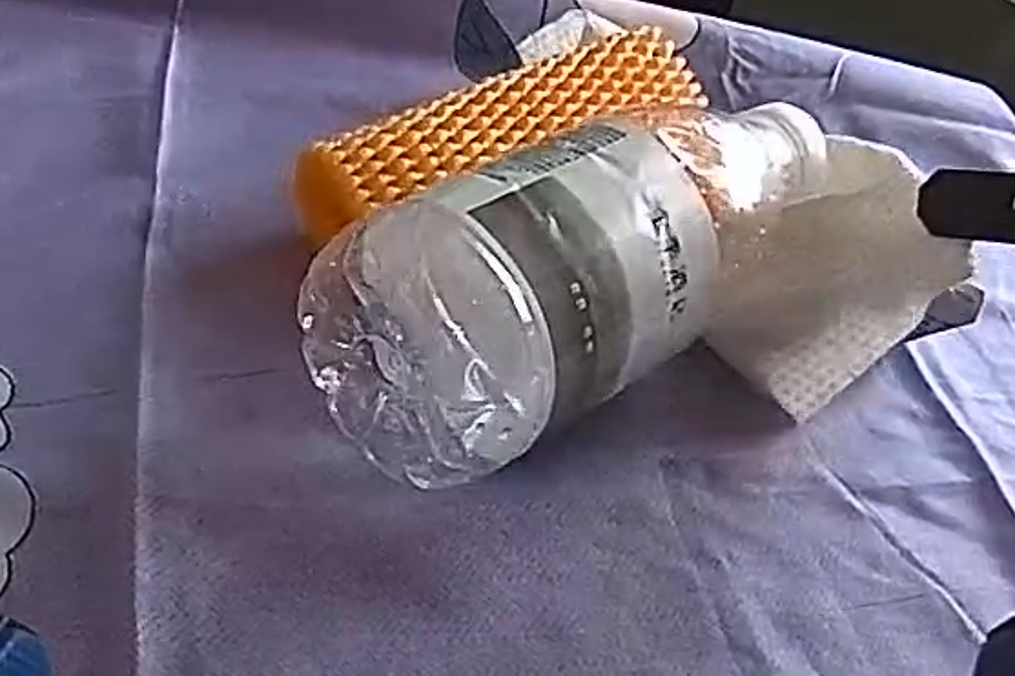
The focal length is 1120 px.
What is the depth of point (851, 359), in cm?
31.5
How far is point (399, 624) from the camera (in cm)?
23.1
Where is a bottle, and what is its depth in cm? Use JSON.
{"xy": [494, 305], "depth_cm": 24.5}
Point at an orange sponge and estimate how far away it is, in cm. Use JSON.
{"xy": [352, 174], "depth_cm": 30.2}
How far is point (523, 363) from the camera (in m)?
0.25
